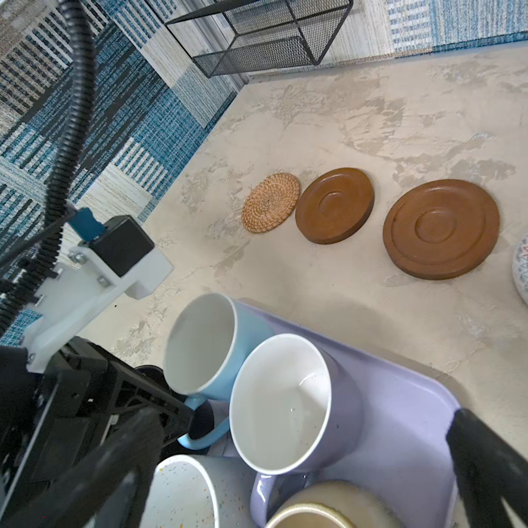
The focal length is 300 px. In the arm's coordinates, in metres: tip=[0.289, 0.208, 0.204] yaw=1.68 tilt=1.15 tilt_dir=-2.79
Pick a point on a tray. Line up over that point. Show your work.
Tray: at (399, 463)
Spot straight below the gripper: (414, 463)
Error right in the image ≈ -0.011 m
Error up in the image ≈ 0.000 m
Image right, in the arm's axes = (cos(yaw), sin(yaw)) = (cos(1.68), sin(1.68)) = (-0.109, 0.994)
Image up, in the arm's axes = (-sin(yaw), cos(yaw)) = (-0.994, -0.109)
Move = error right × image right + error up × image up = -0.011 × (-0.109, 0.994) + 0.000 × (-0.994, -0.109) = (0.001, -0.011) m
New position = tip + move = (0.289, 0.208) + (0.001, -0.011) = (0.290, 0.197) m
Length of the move = √(0.001² + (-0.011)²) = 0.011 m
Lined up before moving (within 0.02 m)? 0.011 < 0.02, so yes
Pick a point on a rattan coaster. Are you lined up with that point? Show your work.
Rattan coaster: at (273, 199)
Spot straight below the gripper: (414, 463)
Error right in the image ≈ -0.141 m
Error up in the image ≈ 0.328 m
Image right, in the arm's axes = (cos(yaw), sin(yaw)) = (cos(1.68), sin(1.68)) = (-0.109, 0.994)
Image up, in the arm's axes = (-sin(yaw), cos(yaw)) = (-0.994, -0.109)
Move = error right × image right + error up × image up = -0.141 × (-0.109, 0.994) + 0.328 × (-0.994, -0.109) = (-0.311, -0.176) m
New position = tip + move = (0.289, 0.208) + (-0.311, -0.176) = (-0.022, 0.032) m
Length of the move = √((-0.311)² + (-0.176)²) = 0.357 m
Lined up (within 0.02 m)? 0.357 ≥ 0.02, so no
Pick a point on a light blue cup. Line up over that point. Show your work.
Light blue cup: at (196, 353)
Spot straight below the gripper: (414, 463)
Error right in the image ≈ -0.168 m
Error up in the image ≈ 0.085 m
Image right, in the arm's axes = (cos(yaw), sin(yaw)) = (cos(1.68), sin(1.68)) = (-0.109, 0.994)
Image up, in the arm's axes = (-sin(yaw), cos(yaw)) = (-0.994, -0.109)
Move = error right × image right + error up × image up = -0.168 × (-0.109, 0.994) + 0.085 × (-0.994, -0.109) = (-0.066, -0.176) m
New position = tip + move = (0.289, 0.208) + (-0.066, -0.176) = (0.223, 0.032) m
Length of the move = √((-0.066)² + (-0.176)²) = 0.188 m
Lined up before moving (within 0.02 m)? 0.188 ≥ 0.02, so no
